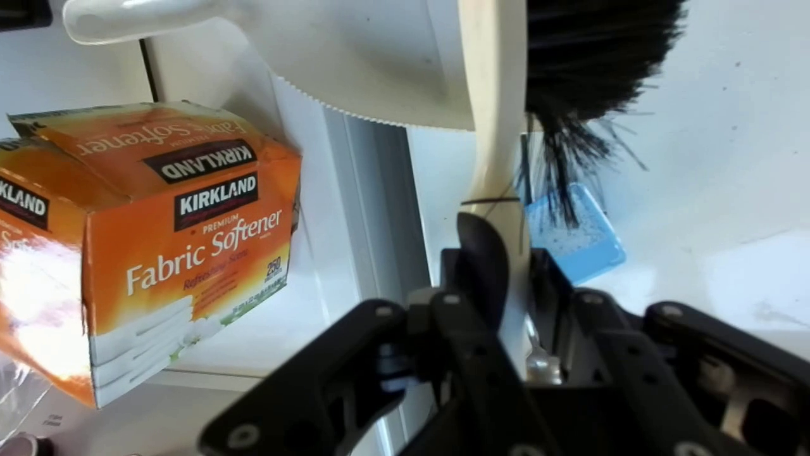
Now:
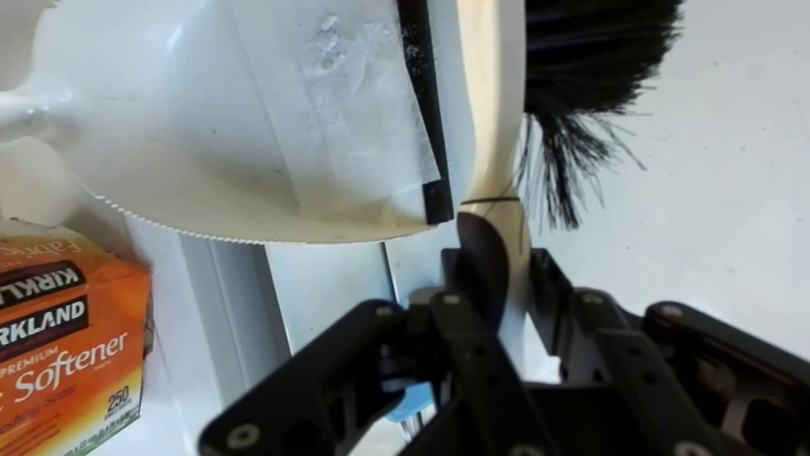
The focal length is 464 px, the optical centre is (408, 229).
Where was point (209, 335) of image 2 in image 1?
[347, 218]
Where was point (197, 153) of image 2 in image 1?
[351, 41]
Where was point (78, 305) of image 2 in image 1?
[252, 179]
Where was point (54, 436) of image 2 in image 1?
[233, 289]
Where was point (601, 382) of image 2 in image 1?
on the gripper
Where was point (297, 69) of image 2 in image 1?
out of view
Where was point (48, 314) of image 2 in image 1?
[233, 184]
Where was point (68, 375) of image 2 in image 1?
[243, 240]
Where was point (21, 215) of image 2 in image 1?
[190, 98]
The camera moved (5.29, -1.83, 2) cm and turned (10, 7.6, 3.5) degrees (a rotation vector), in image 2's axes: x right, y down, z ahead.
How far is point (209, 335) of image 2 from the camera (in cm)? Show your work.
Match in image 1: (347, 218)
Lens distortion: small
With the camera's turn undone = (347, 218) rotated by (-10, -7.6, -3.5) degrees = (284, 306)
Shift in x = 284 - 209 = 75 px
Pixels from centre = 284 - 408 = -124 px
Depth = (focal length × move right - pixels from centre × move ahead) / shift = (464 × 5.29 - (-124) × 2) / 75 = (2454.56 - (-248)) / 75 = 2702.56 / 75 = 36.0 cm
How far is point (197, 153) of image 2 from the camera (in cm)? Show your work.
Match in image 1: (351, 41)
Lens distortion: small
With the camera's turn undone = (351, 41) rotated by (-10, -7.6, -3.5) degrees = (283, 132)
Shift in x = 283 - 197 = 86 px
Pixels from centre = 283 - 408 = -125 px
Depth = (focal length × move right - pixels from centre × move ahead) / shift = (464 × 5.29 - (-125) × 2) / 86 = (2454.56 - (-250)) / 86 = 2704.56 / 86 = 31.4 cm
